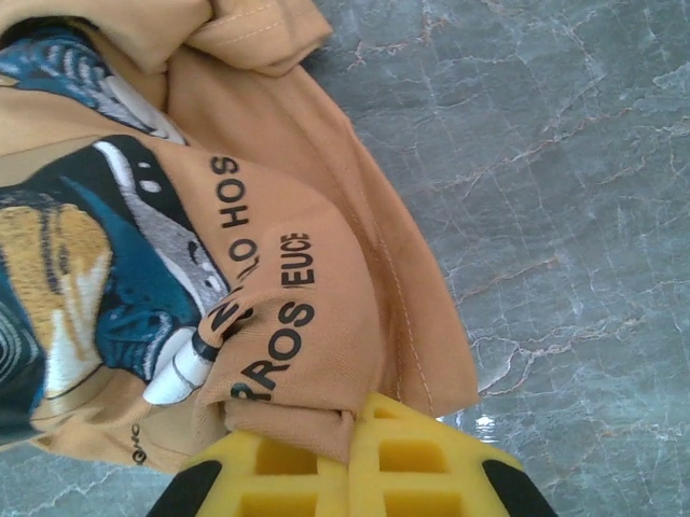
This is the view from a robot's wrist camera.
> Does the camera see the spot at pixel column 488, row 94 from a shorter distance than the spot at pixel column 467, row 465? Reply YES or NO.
NO
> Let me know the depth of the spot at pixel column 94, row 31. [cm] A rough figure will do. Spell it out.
thirteen centimetres
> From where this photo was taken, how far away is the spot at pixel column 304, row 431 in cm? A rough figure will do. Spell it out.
seven centimetres
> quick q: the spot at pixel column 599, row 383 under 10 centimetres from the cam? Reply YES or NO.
NO
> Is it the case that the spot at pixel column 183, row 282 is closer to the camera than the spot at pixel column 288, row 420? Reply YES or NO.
NO
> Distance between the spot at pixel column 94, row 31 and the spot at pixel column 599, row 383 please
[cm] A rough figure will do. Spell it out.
twenty-four centimetres
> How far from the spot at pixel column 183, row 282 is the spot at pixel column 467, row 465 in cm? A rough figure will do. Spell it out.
eight centimetres
